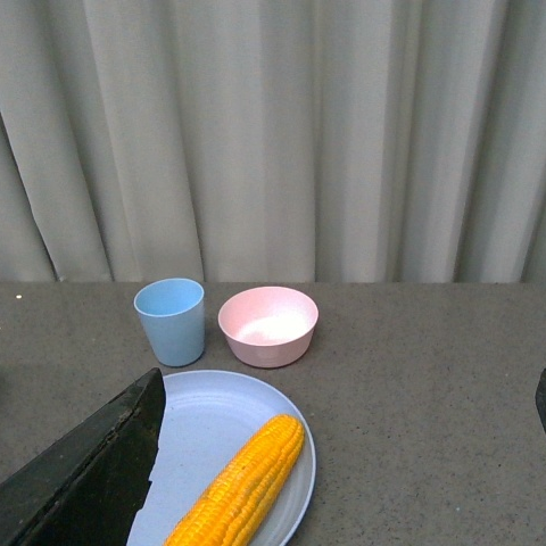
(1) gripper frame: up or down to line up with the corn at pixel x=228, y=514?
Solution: Down
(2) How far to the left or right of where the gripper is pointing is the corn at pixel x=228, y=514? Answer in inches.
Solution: Left: 2.5 inches
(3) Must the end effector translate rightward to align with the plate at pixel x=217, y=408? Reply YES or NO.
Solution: NO
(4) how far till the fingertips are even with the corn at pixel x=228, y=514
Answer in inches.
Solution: 4.7 inches
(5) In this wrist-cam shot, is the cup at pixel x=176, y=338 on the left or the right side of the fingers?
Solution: Left
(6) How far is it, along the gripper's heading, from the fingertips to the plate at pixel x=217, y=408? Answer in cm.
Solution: 26.3 centimeters
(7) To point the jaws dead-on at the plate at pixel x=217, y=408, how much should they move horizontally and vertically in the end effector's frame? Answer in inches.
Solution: Left: 3.9 inches, then down: 11.2 inches
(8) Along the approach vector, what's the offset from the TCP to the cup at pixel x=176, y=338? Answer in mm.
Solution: 334 millimeters
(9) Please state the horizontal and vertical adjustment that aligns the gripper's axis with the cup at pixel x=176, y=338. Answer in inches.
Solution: Left: 6.1 inches, then down: 9.7 inches
